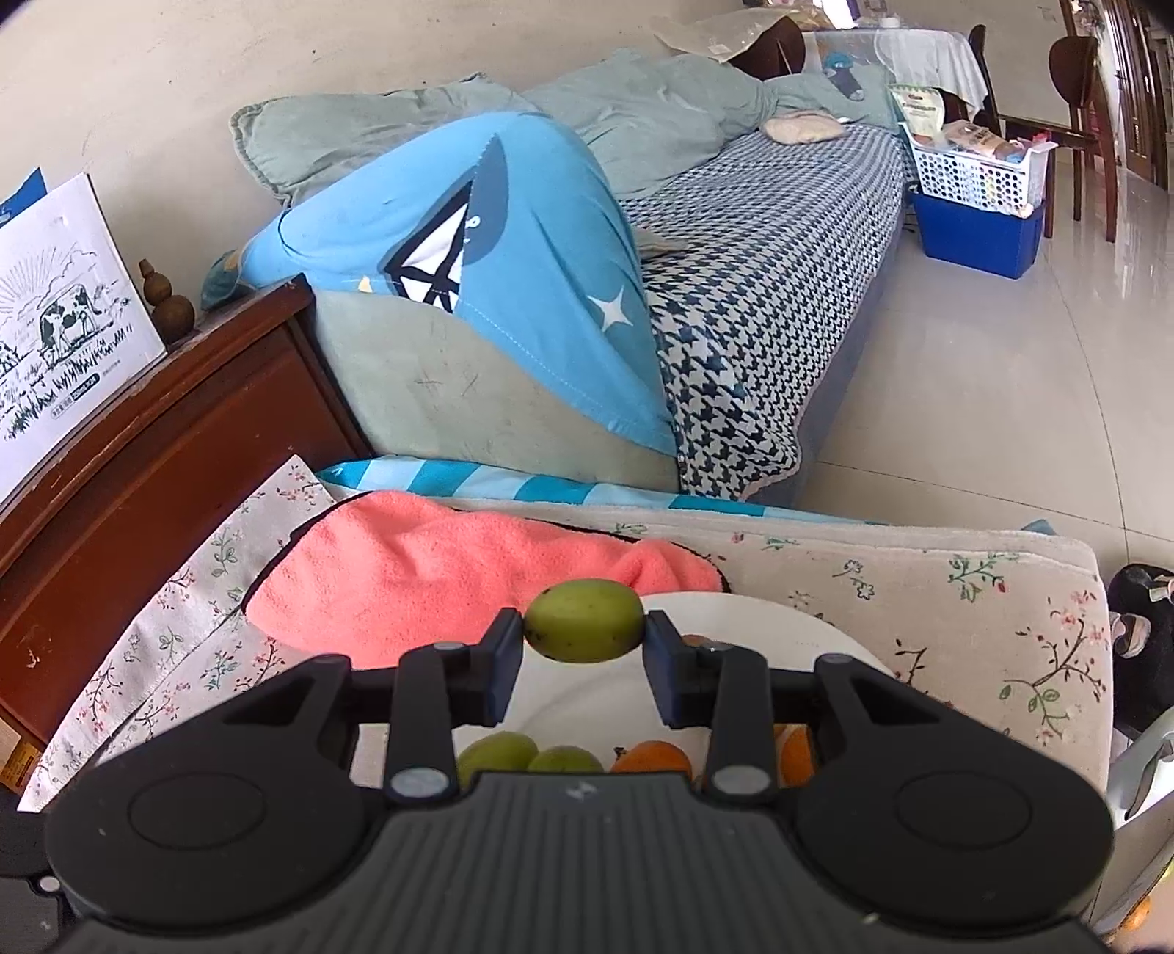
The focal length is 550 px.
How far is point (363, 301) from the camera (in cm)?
37.5
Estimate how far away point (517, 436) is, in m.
0.38
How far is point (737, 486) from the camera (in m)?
0.46
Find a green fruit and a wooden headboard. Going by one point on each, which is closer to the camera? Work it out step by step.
Green fruit: pixel (584, 621), depth ≈ 13.3 cm
Wooden headboard: pixel (147, 441), depth ≈ 33.3 cm
Depths: 13.3 < 33.3
Answer: green fruit
